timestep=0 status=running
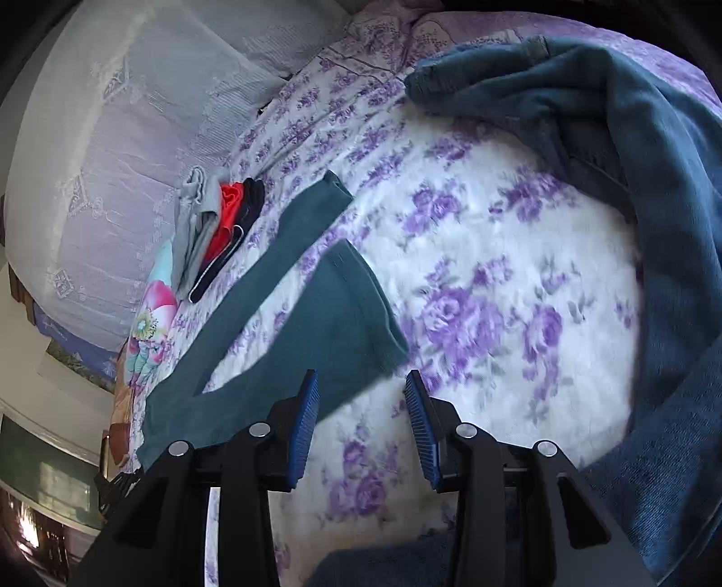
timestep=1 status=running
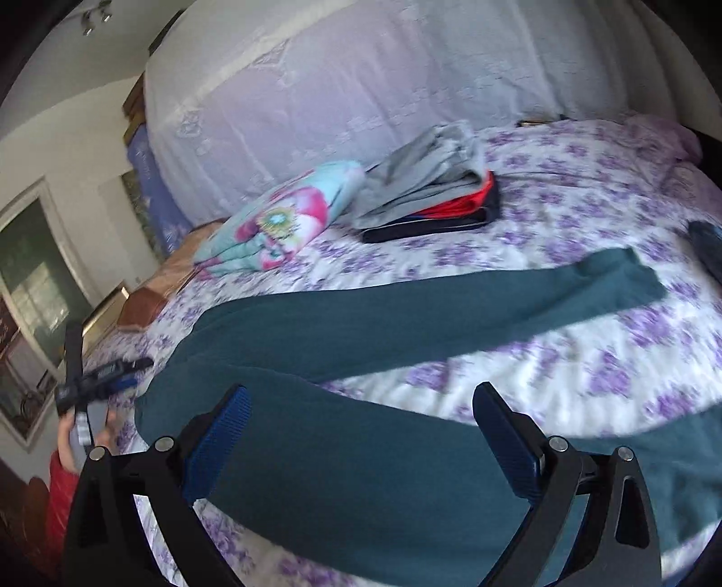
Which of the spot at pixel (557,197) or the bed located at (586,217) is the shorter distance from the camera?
the bed located at (586,217)
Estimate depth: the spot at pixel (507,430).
3.0 in
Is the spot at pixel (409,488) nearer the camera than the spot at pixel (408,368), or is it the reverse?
the spot at pixel (409,488)
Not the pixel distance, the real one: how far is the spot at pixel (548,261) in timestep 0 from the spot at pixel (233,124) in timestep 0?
29.8 in
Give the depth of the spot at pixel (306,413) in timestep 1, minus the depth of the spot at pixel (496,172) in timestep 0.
3.1 in
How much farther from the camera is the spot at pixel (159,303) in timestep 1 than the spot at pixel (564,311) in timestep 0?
22.9 in
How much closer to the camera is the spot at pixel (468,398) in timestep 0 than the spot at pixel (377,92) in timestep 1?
19.4 in
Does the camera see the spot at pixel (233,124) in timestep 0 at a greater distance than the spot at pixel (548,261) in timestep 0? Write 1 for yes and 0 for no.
1
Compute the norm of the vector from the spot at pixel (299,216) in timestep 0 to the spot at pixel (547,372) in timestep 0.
11.4 in
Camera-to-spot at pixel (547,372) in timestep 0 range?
3.4 in
